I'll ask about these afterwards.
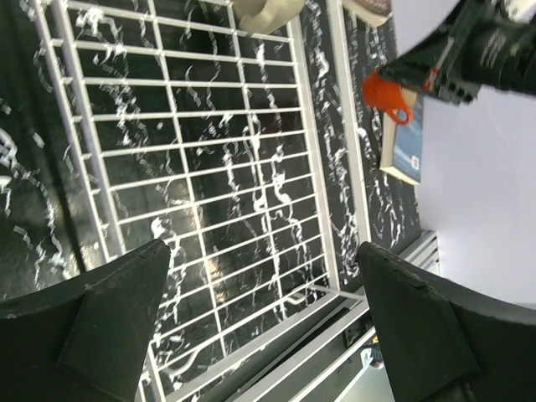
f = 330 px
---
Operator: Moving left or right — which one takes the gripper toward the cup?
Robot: right
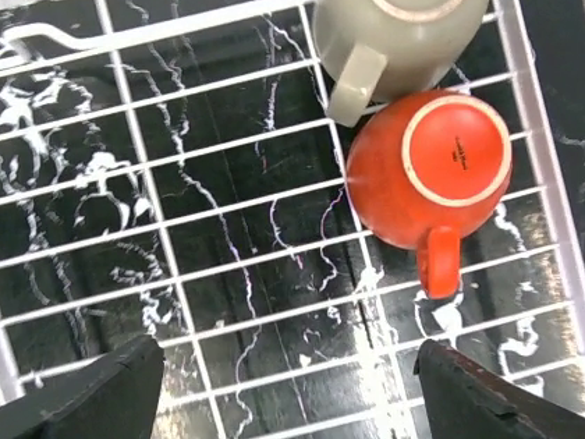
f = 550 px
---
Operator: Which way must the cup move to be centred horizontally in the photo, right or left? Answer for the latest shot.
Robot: left
